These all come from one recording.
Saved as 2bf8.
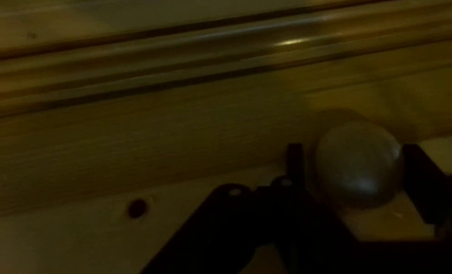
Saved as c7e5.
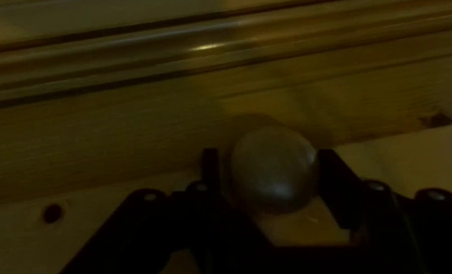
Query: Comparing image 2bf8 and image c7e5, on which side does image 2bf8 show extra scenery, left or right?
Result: left
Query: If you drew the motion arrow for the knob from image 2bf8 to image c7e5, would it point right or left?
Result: left
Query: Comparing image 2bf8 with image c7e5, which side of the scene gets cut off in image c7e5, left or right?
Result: left
